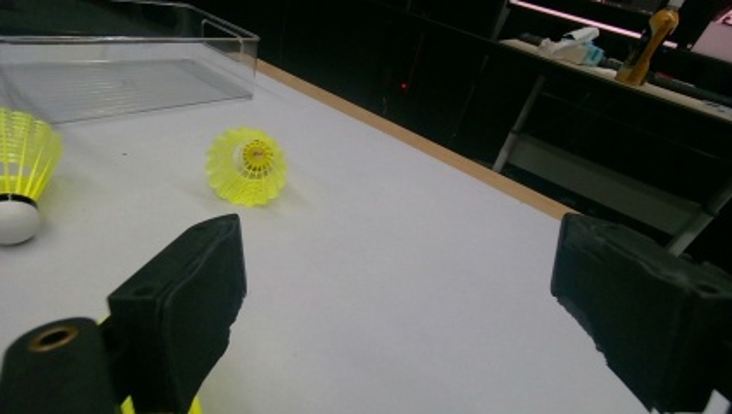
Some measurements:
In the real world, how wide is the yellow shuttlecock at 246,164? Roughly is fine. Answer: 0.06 m
